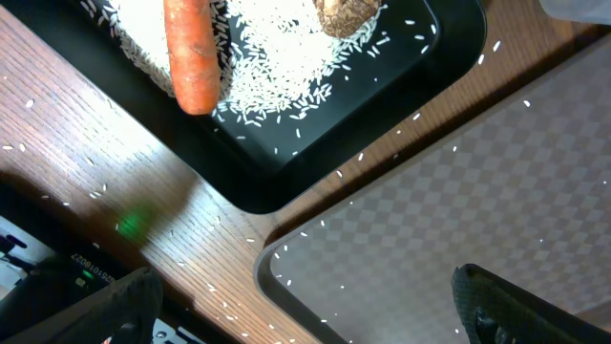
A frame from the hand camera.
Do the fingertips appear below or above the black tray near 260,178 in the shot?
below
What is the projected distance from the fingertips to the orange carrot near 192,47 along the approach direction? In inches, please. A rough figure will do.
5in
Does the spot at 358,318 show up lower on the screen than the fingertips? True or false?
true
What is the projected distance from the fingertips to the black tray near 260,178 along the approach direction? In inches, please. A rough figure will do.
6in
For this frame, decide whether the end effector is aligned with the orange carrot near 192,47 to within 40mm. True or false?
false
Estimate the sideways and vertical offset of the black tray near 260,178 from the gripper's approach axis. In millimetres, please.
37mm left, 38mm down
